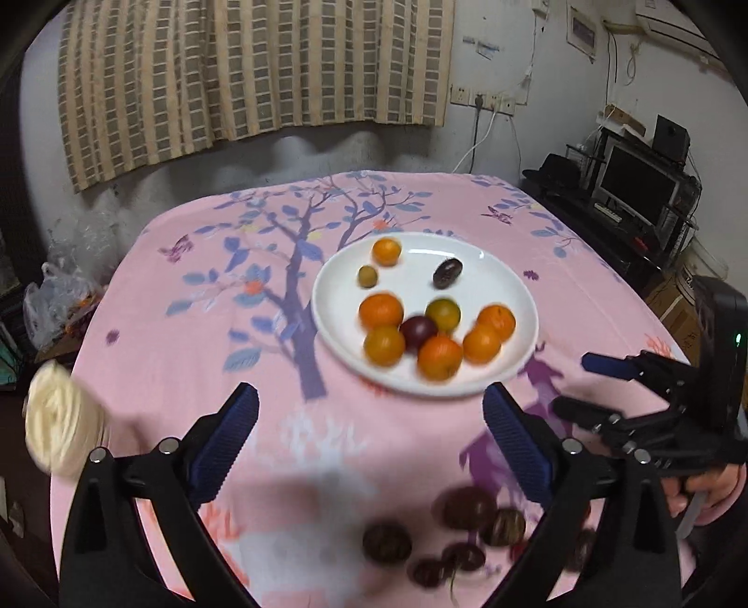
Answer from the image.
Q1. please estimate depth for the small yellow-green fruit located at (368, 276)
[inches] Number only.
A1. 13.4

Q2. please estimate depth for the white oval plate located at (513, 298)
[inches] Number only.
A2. 12.8

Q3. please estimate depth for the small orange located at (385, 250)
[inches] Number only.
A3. 14.3

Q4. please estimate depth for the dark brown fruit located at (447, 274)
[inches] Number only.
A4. 13.3

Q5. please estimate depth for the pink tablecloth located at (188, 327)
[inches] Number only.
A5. 11.5

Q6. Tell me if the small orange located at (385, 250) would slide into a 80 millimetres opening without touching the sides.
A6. Yes.

